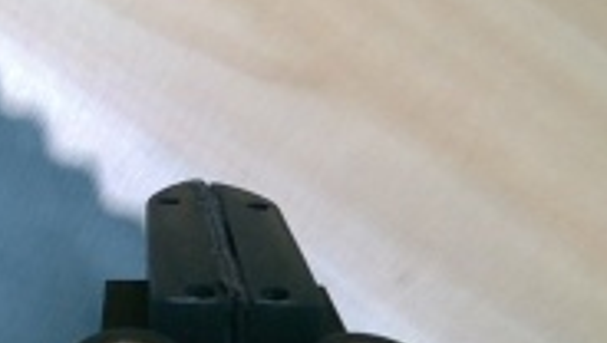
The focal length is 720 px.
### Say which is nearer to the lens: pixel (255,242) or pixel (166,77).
Pixel (255,242)

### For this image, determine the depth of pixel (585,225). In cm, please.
16.5 cm

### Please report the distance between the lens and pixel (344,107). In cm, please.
15.5 cm

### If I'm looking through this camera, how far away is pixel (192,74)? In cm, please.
14.5 cm

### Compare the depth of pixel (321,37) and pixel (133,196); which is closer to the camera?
Pixel (133,196)

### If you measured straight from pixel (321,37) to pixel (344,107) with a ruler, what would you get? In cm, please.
1.6 cm

